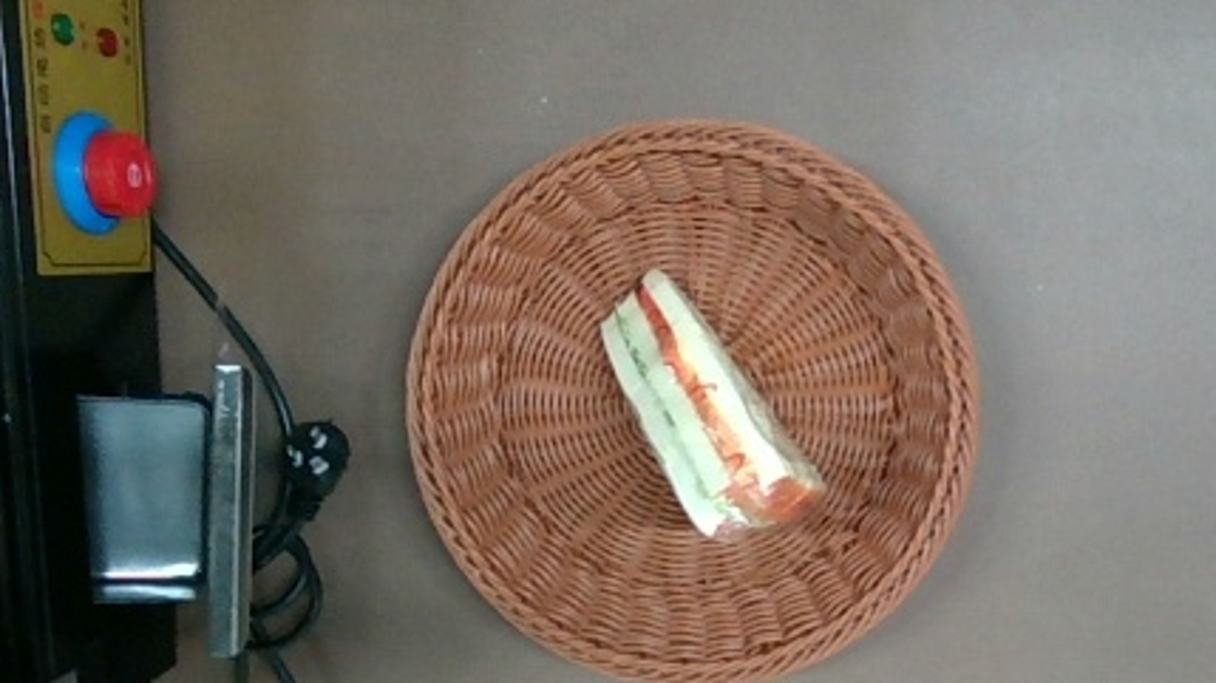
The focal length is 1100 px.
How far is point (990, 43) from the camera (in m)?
0.581
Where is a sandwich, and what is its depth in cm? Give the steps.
Pixel: (704, 406)
Opposite edges: (652, 446), (744, 379)
Size in pixels = √((744 − 652)² + (446 − 379)²) = 114 px
Real size ≈ 5.7 cm
Distance from the camera = focal length × real size ÷ size in pixels = 1100 × 5.7 ÷ 114 = 55.0 cm
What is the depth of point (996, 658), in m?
0.635
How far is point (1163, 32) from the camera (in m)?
0.578
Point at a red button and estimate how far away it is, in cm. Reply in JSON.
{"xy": [92, 177], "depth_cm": 50.4}
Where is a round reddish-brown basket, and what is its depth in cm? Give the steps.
Pixel: (531, 551)
Opposite edges: (406, 403), (976, 403)
Size in pixels = 976 − 406 = 570 px
Real size ≈ 29.0 cm
Distance from the camera = focal length × real size ÷ size in pixels = 1100 × 29.0 ÷ 570 = 56.0 cm
